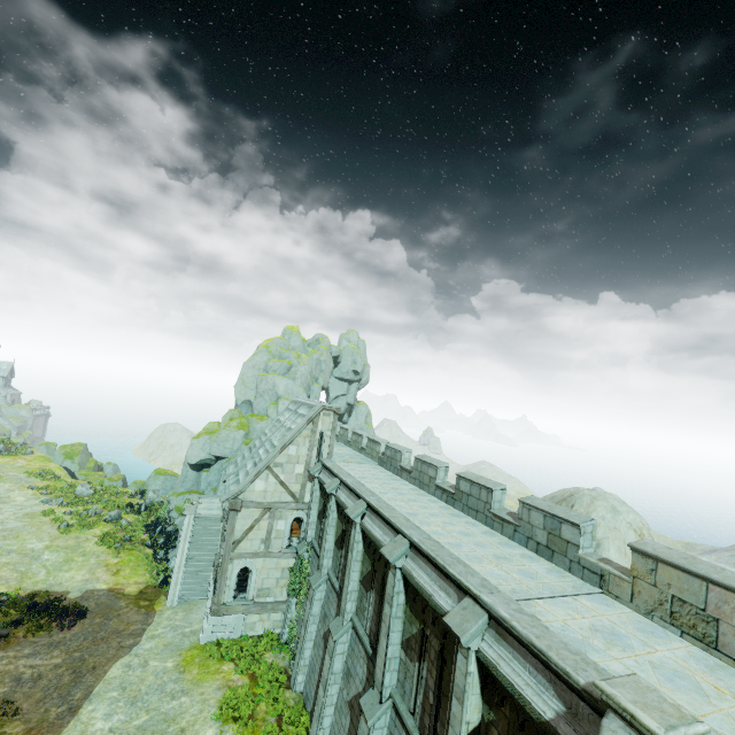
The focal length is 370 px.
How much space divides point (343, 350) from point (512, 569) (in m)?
48.3

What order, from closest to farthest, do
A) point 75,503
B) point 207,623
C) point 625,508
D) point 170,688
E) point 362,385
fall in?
point 170,688
point 207,623
point 75,503
point 625,508
point 362,385

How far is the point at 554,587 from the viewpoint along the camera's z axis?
9.15m

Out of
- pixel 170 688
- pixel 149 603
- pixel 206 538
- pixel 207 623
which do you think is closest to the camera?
pixel 170 688

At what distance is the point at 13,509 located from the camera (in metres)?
30.2

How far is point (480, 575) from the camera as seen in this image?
29.3 feet

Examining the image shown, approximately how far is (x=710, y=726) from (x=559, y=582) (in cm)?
411

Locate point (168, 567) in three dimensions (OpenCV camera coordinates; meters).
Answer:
(-14.51, 14.60, 26.77)

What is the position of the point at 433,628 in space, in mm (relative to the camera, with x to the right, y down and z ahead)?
(1742, 6893, 9695)

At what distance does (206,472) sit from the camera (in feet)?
117

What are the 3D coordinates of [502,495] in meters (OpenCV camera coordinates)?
(4.99, 4.74, 13.59)

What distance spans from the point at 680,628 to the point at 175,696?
772 inches

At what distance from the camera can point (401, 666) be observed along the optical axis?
426 inches

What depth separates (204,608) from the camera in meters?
22.6

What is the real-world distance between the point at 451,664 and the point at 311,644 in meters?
11.5

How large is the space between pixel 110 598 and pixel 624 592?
2717 centimetres

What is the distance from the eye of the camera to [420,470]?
1831cm

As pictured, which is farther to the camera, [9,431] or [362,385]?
[9,431]

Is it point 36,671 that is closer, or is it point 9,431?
point 36,671

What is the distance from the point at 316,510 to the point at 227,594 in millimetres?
6434

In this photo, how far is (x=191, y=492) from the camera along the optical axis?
35.4m

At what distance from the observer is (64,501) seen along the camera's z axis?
33.4 metres

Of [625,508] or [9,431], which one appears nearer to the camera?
[625,508]
